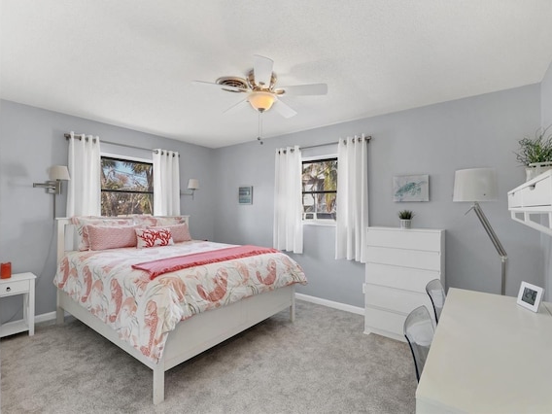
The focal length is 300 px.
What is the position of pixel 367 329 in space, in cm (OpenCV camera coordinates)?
(97, 129, 308)

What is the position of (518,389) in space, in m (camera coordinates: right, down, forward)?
(0.80, 0.60, 0.95)

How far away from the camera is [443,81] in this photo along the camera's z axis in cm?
255

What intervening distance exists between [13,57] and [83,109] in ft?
3.75

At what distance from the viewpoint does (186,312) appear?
2.17 meters

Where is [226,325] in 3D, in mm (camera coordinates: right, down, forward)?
(-419, 1020, 2603)

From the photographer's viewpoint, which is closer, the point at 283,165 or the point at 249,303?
the point at 249,303

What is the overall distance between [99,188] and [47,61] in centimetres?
177

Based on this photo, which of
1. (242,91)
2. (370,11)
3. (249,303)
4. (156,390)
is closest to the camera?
(370,11)

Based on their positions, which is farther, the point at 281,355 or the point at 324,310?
the point at 324,310

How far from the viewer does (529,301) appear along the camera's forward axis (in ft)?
5.36

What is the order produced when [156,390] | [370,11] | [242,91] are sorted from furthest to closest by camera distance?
[242,91]
[156,390]
[370,11]

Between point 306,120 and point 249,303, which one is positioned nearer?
point 249,303

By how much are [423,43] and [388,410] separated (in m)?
2.46

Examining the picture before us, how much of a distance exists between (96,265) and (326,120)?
2.92 m

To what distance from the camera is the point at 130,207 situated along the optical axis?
14.2 feet

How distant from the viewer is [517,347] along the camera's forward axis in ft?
3.99

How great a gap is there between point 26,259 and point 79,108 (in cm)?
175

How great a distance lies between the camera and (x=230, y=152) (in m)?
5.11

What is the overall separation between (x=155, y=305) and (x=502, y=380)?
1.95 m

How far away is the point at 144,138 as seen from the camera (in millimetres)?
4399

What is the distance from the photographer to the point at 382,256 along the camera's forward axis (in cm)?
303

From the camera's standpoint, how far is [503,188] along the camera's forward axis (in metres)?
2.68
